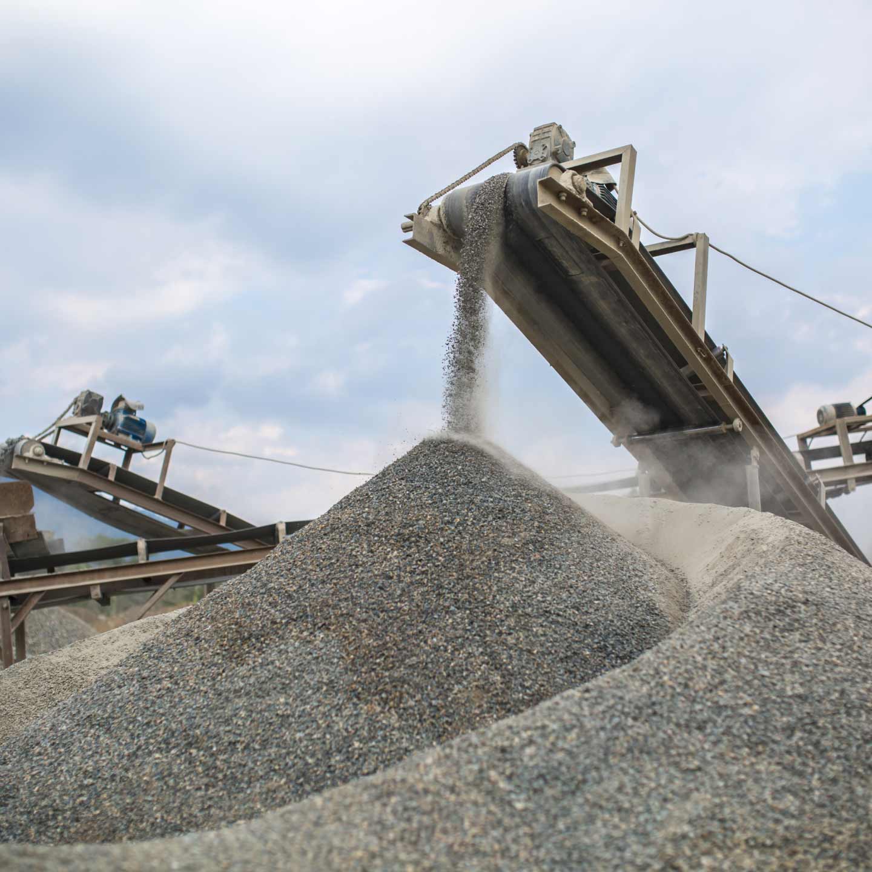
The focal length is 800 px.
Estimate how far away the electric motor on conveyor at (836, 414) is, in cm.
789.1
